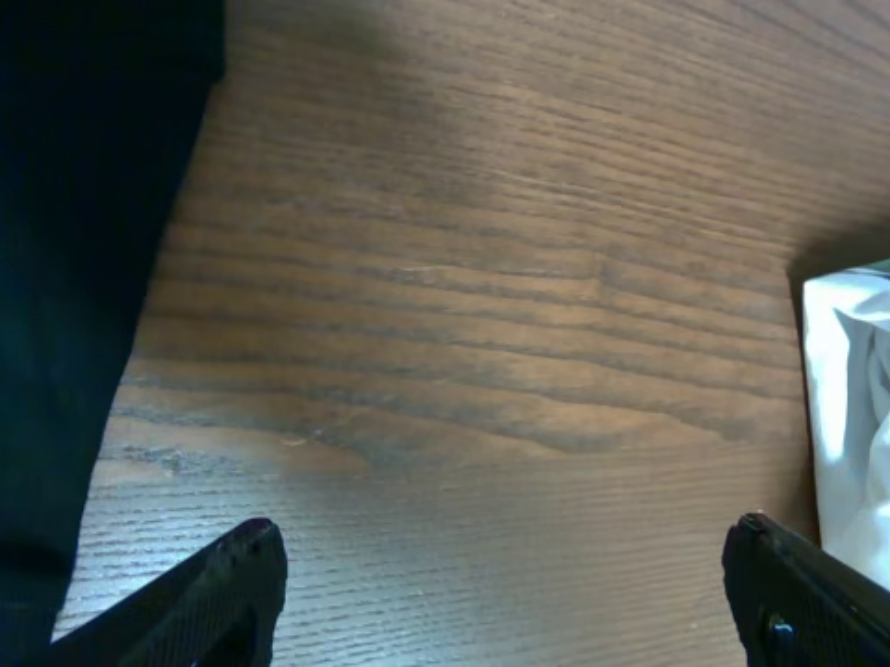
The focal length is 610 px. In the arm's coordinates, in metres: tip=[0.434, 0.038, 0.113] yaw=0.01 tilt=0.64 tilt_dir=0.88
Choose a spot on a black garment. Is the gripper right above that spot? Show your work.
Black garment: at (60, 86)
Where the gripper would land: (349, 437)
Gap right in the image ≈ -0.082 m
Gap up in the image ≈ 0.103 m
Image right, in the arm's axes = (cos(yaw), sin(yaw)) = (cos(0.01), sin(0.01)) = (1.000, 0.010)
Image up, in the arm's axes = (-sin(yaw), cos(yaw)) = (-0.010, 1.000)
Move = gap right × image right + gap up × image up = -0.082 × (1.000, 0.010) + 0.103 × (-0.010, 1.000) = (-0.083, 0.102) m
Target = tip + move = (0.434, 0.038) + (-0.083, 0.102) = (0.351, 0.140) m
Length of the move = √((-0.083)² + 0.102²) = 0.132 m
Lined up (within 0.02 m)? 0.132 ≥ 0.02, so no
